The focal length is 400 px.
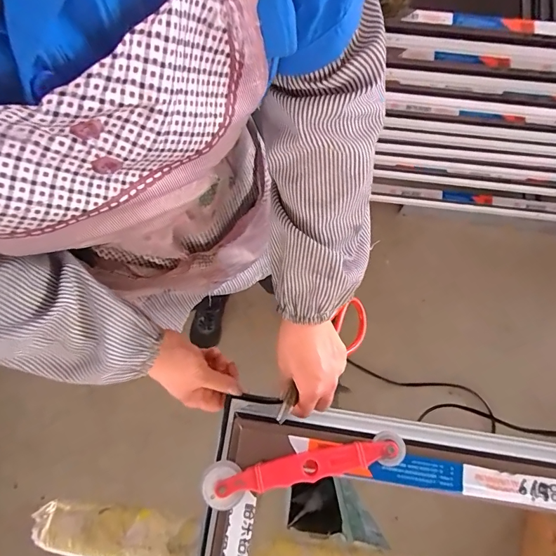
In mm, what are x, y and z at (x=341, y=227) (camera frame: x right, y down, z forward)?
(63, -50, 394)

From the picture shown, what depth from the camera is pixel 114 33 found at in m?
0.204

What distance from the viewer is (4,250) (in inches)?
11.33

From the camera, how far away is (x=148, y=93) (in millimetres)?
211

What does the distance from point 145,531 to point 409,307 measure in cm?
120.8

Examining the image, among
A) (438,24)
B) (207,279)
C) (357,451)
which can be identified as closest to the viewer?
(357,451)

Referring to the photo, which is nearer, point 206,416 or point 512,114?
point 512,114

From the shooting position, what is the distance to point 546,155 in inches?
44.66

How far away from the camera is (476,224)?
147.6 cm

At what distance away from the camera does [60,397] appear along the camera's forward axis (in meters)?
1.465

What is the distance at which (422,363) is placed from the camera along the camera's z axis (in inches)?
54.75

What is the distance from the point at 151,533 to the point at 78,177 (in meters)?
0.427

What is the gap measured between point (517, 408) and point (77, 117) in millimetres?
1518

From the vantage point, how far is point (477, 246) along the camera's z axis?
1481mm

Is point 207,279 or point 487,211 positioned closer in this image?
point 207,279

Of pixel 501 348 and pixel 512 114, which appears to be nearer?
pixel 512 114

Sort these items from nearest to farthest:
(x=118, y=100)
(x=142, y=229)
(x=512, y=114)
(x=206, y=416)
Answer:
(x=118, y=100) < (x=142, y=229) < (x=512, y=114) < (x=206, y=416)

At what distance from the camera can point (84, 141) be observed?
8.72 inches

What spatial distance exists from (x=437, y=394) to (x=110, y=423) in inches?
45.51

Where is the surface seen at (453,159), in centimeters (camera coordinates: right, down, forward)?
(53.0, -36.0, 120.0)

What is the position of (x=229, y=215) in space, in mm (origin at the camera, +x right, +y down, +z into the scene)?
(-60, -76, 484)

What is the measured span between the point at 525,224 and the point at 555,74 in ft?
2.265

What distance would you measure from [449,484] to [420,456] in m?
0.036
